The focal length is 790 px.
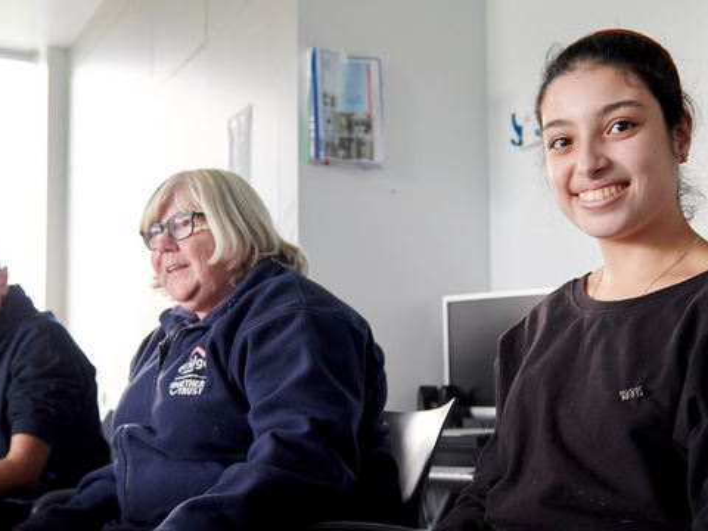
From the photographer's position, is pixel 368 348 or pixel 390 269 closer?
pixel 368 348

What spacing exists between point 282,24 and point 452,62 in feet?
2.23

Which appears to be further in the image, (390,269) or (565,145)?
(390,269)

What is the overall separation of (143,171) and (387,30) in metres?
1.99

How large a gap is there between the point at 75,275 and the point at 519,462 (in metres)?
4.97

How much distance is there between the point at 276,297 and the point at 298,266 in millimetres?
229

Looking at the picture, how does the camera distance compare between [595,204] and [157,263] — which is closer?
[595,204]

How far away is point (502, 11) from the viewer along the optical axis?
314cm

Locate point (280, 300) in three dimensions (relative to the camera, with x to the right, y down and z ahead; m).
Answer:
(-0.13, 0.06, 1.41)

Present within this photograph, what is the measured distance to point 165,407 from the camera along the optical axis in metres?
1.47

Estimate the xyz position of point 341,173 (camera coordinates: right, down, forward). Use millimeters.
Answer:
(-46, -336, 2883)

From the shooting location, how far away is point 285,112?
9.68 ft

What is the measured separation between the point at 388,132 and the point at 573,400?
6.88 feet

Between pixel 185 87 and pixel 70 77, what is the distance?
7.52 ft

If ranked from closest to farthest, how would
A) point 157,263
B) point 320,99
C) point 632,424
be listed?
point 632,424, point 157,263, point 320,99

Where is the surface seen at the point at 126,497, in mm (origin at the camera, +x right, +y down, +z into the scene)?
(-437, 446, 1519)

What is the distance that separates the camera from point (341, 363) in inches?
52.7

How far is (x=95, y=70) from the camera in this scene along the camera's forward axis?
5.27 m

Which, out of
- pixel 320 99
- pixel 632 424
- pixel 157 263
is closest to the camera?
pixel 632 424

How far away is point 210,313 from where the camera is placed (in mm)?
1552

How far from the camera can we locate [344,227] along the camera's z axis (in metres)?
2.88

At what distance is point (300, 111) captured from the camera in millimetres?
2854

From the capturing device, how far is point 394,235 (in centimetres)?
297
